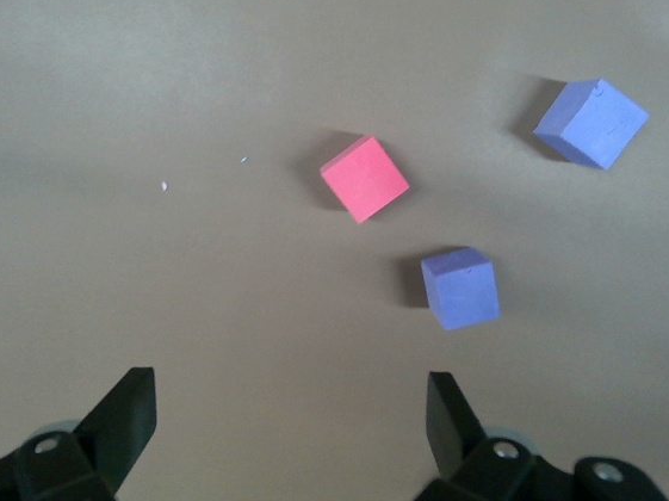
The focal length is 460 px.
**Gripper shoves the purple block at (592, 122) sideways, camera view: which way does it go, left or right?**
right

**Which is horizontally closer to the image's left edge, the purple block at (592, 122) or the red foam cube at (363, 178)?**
the red foam cube

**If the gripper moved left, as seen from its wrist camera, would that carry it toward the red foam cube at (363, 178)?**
no

